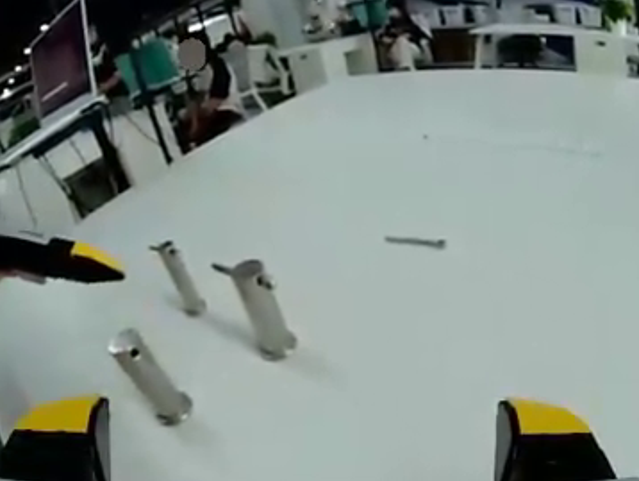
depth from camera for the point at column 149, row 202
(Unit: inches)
21.3 in
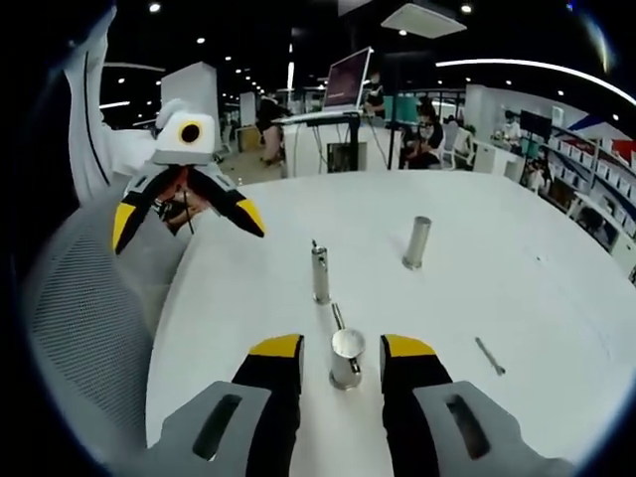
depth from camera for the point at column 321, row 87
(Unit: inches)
164.6 in
